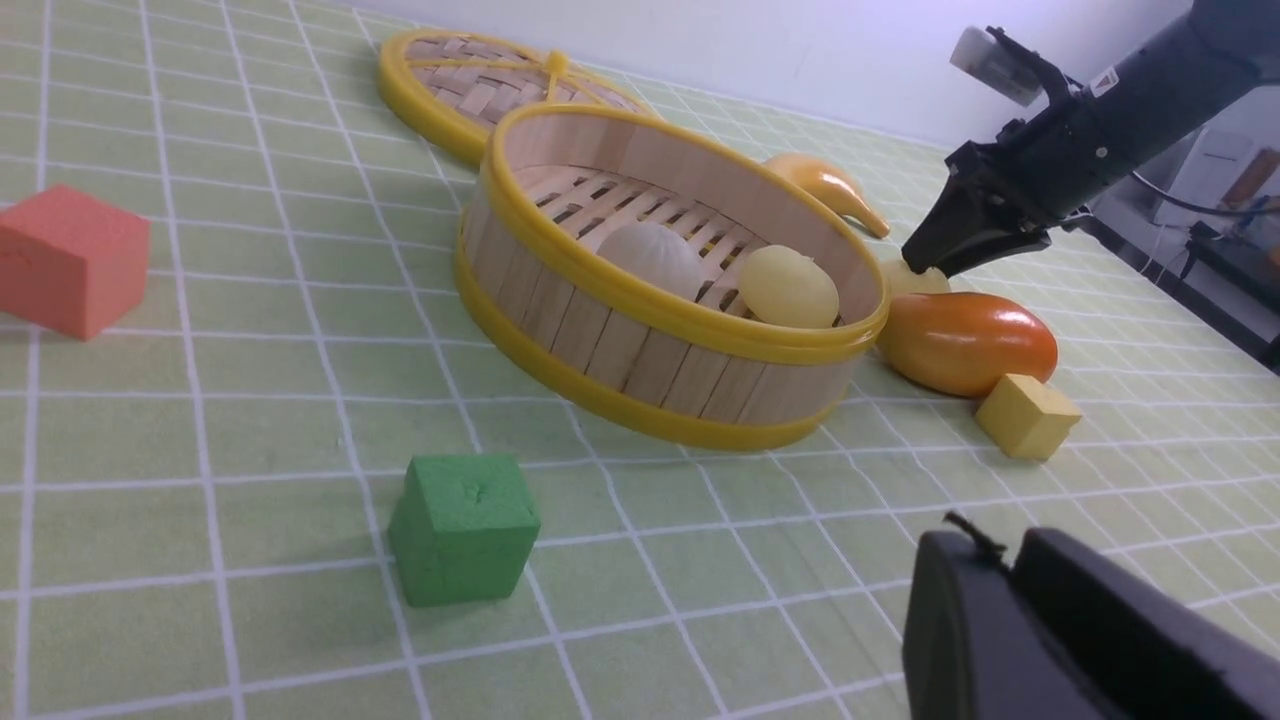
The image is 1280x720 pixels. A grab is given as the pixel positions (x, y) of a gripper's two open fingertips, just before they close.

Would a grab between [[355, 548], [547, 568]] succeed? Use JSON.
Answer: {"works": true}

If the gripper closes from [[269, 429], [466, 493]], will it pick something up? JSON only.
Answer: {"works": false, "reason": "finger_hits_object"}

